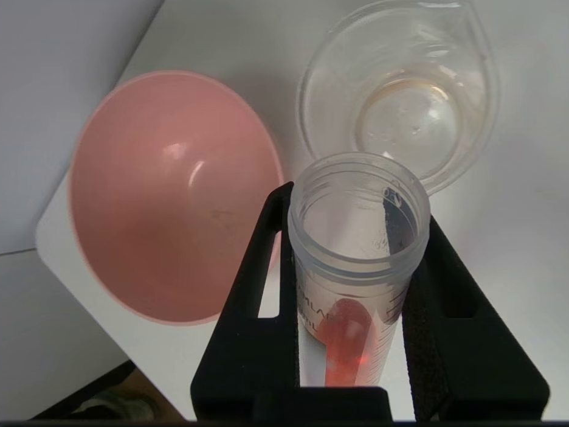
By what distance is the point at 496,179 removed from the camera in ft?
0.782

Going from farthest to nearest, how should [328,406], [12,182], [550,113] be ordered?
[12,182]
[550,113]
[328,406]

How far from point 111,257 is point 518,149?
271mm

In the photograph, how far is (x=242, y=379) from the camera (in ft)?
0.221

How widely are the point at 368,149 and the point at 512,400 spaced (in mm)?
215

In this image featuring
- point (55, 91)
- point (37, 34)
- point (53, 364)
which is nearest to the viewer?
point (37, 34)

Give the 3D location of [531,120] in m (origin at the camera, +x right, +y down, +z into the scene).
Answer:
(0.150, -0.056, 0.228)

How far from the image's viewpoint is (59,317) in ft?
1.731

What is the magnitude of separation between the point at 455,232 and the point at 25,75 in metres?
0.303

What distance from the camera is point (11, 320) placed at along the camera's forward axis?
0.451 m

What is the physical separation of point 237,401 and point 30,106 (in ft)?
0.988

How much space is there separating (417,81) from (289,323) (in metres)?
0.218

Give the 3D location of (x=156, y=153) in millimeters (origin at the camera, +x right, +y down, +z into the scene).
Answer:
(-92, -43, 288)

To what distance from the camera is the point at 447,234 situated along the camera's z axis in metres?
0.252

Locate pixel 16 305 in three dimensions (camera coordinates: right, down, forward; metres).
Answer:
(-0.288, 0.098, 0.438)

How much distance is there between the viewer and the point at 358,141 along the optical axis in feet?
0.859

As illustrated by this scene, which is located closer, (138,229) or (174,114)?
(174,114)

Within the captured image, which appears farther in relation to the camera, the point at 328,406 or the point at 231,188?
the point at 231,188

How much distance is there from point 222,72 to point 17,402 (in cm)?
60.0

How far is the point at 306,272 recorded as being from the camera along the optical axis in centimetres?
9.5

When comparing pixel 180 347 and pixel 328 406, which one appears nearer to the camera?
pixel 328 406

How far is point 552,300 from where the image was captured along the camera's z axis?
9.14 inches

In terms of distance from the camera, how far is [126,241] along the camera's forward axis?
0.283 meters
